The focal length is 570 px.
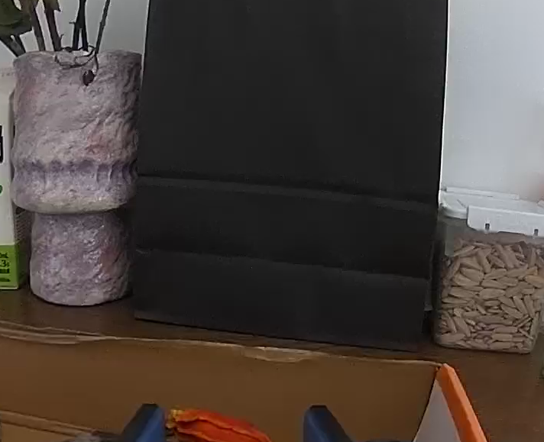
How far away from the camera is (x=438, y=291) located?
473 millimetres

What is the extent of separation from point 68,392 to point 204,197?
0.220m

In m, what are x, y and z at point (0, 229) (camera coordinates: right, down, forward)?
(-0.281, 0.004, 0.544)

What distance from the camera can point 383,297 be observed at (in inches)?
18.17

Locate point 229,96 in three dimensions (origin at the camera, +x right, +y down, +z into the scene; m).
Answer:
(-0.034, -0.104, 0.465)

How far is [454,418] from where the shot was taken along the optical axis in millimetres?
235

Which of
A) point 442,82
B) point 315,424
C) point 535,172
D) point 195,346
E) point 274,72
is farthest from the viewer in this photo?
point 535,172

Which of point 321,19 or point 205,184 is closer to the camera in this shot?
point 321,19

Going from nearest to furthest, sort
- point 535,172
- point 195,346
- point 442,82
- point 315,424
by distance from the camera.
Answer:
1. point 315,424
2. point 195,346
3. point 442,82
4. point 535,172

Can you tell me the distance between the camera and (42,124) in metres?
0.476

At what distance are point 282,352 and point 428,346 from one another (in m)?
0.232

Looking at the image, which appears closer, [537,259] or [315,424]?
[315,424]

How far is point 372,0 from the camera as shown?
1.402ft

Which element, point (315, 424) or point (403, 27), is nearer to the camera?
point (315, 424)

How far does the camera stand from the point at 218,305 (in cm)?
48.8

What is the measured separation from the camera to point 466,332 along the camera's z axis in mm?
466

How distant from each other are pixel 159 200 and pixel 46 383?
0.707 ft

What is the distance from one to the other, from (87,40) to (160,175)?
157 mm

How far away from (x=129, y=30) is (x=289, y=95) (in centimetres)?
22.4

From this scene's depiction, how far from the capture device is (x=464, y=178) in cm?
54.6

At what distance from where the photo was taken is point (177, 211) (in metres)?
0.484

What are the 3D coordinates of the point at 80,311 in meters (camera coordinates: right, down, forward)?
(-0.183, 0.084, 0.519)

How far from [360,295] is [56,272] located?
28.7 centimetres
